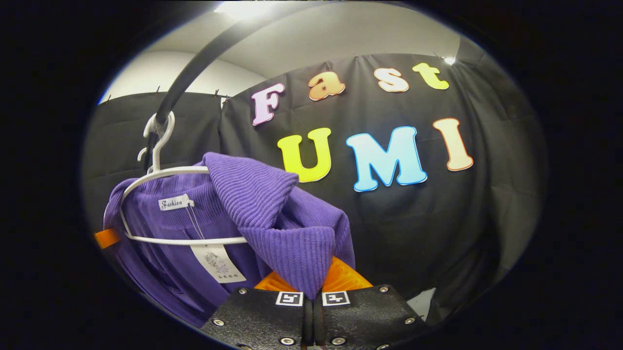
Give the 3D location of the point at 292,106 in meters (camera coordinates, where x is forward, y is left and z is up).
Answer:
(0.869, 0.127, 0.514)

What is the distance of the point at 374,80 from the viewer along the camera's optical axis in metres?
0.666

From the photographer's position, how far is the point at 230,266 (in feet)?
0.491

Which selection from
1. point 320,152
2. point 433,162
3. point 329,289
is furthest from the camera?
point 320,152

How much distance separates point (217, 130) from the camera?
104.3cm

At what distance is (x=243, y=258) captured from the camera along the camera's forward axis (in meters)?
0.157

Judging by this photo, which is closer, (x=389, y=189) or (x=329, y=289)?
(x=329, y=289)

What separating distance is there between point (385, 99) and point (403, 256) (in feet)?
3.008

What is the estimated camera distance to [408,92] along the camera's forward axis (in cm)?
59.2

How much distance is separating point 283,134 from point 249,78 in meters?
2.270

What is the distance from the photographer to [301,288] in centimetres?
7.7

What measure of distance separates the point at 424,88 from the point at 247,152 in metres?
1.206

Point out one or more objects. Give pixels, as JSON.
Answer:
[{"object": "sweater", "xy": [263, 214]}]

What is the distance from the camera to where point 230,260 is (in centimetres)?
15.2

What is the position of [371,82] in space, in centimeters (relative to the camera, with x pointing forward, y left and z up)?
(67.4, -33.3, 61.5)

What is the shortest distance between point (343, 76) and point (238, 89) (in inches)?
80.71

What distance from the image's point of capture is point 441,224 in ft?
1.726

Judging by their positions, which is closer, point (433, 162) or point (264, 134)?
point (433, 162)
